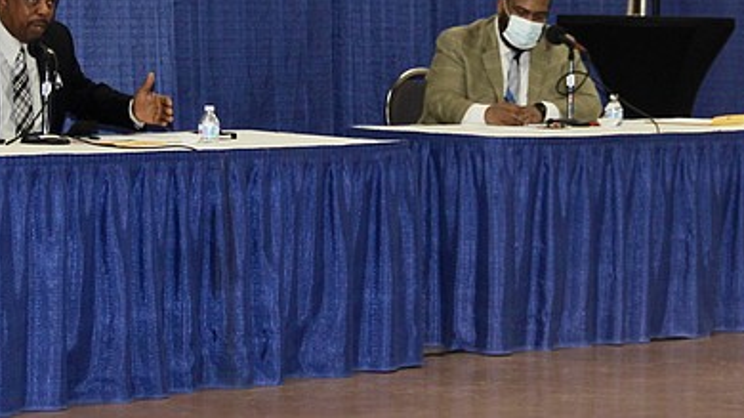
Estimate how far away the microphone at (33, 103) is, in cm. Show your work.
Opposite edges: (26, 47), (22, 141)
Physical size parallel to the image plane ~ 27.3 cm
Apparent size = sqrt((26 - 22)**2 + (141 - 47)**2) = 94 px
Focal length ~ 2430 px
Depth = focal length * physical size / apparent size = 2430 * 27.3 / 94 = 705.7 cm
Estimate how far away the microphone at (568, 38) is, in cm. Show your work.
Opposite edges: (544, 34), (586, 47)
Physical size parallel to the image plane ~ 15.1 cm
Apparent size = sqrt((586 - 544)**2 + (47 - 34)**2) = 44 px
Depth = focal length * physical size / apparent size = 2430 * 15.1 / 44 = 833.9 cm
